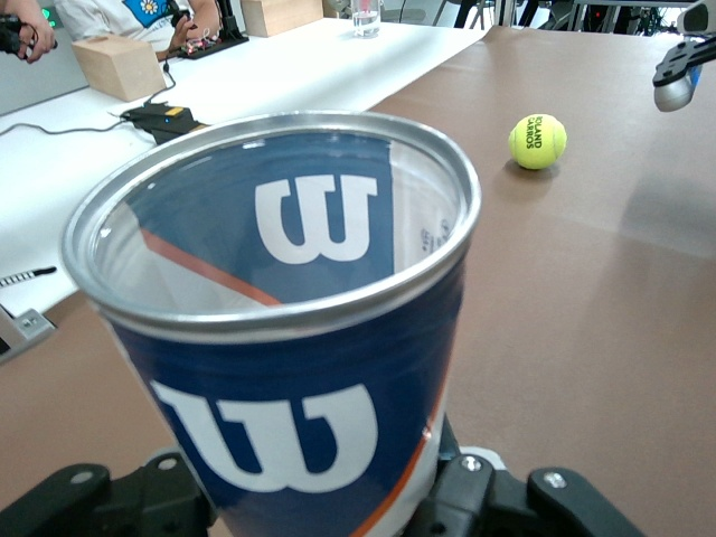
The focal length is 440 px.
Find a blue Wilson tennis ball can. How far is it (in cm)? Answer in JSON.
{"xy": [285, 335], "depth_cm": 6.7}
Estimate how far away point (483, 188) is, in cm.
52.8
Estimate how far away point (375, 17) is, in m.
1.102
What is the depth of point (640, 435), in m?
0.285
